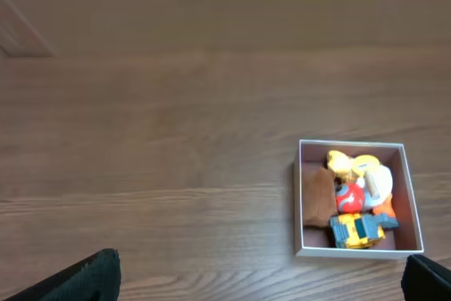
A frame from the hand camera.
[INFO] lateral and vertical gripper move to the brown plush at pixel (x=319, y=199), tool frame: Right 91 millimeters; down 198 millimeters
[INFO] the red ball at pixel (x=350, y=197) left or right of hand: Right
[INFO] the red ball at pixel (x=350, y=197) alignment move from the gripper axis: Right 148 millimeters; down 203 millimeters
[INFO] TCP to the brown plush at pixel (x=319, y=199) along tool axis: 337 millimeters
